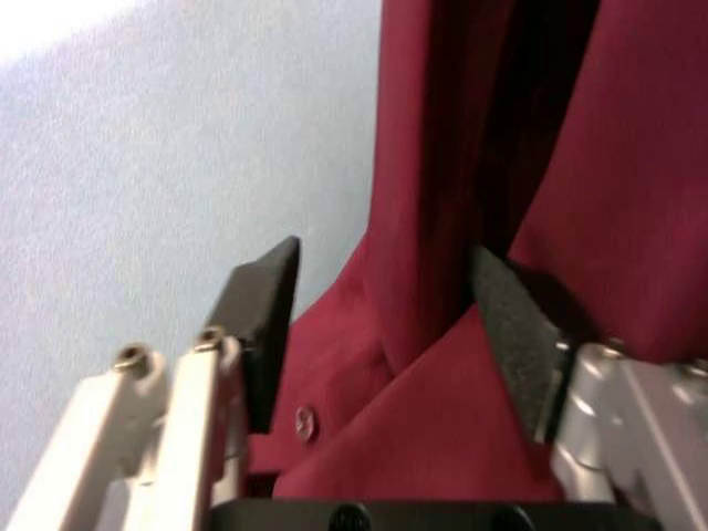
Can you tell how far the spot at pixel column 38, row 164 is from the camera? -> I'd say 36.4 centimeters.
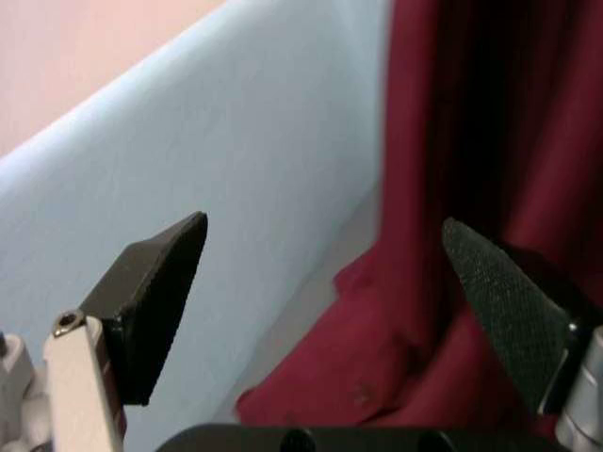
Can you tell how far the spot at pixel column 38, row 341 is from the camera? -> I'd say 37.3 centimeters.
